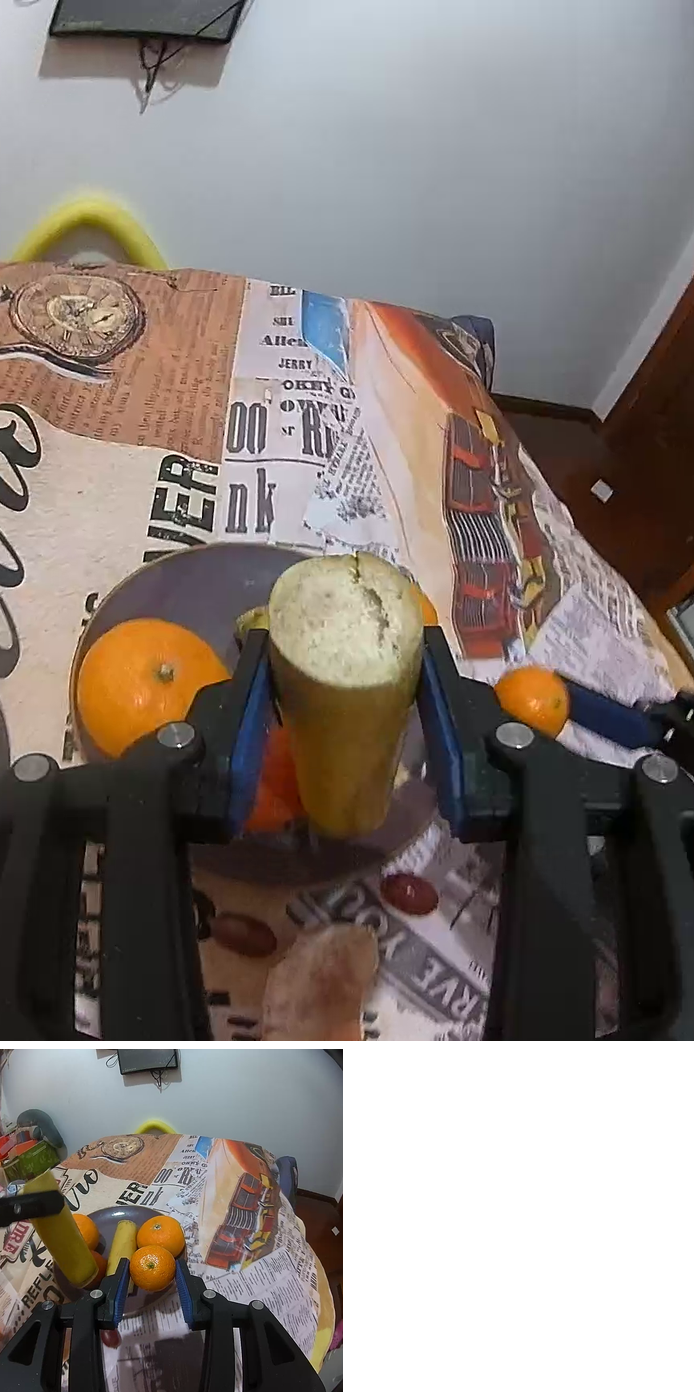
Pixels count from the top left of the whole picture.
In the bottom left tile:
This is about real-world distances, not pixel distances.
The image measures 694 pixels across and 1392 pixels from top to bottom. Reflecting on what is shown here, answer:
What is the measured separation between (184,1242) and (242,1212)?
5.62 inches

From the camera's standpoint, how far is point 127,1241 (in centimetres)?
20.1

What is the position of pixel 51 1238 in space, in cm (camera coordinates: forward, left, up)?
(10.2, 9.3, -1.4)

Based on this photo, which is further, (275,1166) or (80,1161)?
(275,1166)

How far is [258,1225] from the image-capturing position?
0.848 feet

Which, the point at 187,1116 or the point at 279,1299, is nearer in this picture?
the point at 279,1299

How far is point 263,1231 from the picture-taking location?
0.248m

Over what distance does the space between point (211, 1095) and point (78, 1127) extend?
110.6cm

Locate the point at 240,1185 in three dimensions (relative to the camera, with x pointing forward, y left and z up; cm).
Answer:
(32.0, -14.7, 7.4)

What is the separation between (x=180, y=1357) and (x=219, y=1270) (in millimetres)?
121

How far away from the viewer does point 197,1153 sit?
41.0 centimetres

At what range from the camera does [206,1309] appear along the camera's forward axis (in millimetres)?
71

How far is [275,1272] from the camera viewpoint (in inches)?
7.60

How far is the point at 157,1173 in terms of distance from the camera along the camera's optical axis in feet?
1.243

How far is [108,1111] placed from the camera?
0.998 meters

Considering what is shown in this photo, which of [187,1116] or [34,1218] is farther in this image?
[187,1116]

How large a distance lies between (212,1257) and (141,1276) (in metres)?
0.143
